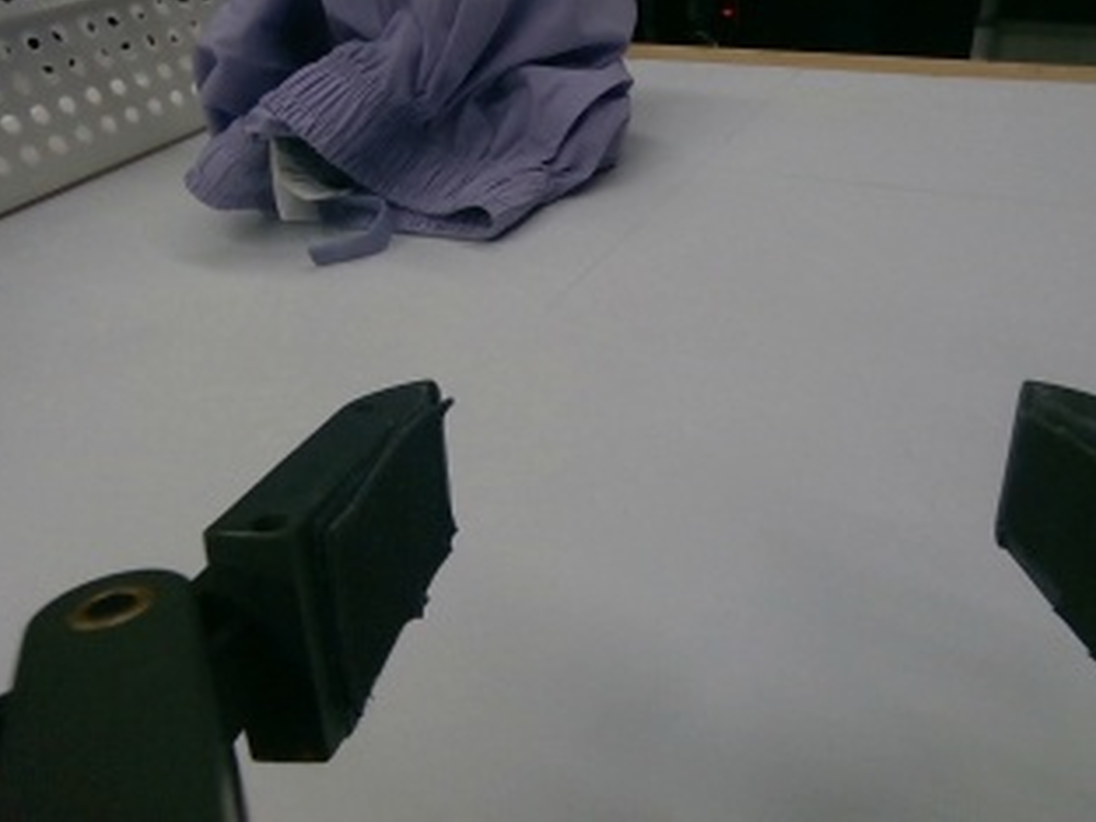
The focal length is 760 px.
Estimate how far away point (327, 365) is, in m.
0.254
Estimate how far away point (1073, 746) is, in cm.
13.5
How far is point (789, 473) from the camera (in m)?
0.195
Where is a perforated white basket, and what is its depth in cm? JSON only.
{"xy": [61, 96], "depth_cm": 38.9}
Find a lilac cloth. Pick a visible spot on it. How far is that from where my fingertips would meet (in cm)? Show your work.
Where the fingertips would meet: pixel (723, 460), depth: about 11.2 cm
Lilac cloth: pixel (446, 82), depth: about 32.6 cm
Forward = object depth - fingertip depth = 32.6 - 11.2 = 21.4 cm
Right of the fingertips: about -10.2 cm
Down from the fingertips: about -14.7 cm
Total distance = sqrt(forward^2 + right^2 + down^2) = sqrt(21.4^2 + (-10.2)^2 + (-14.7)^2) = 27.9 cm
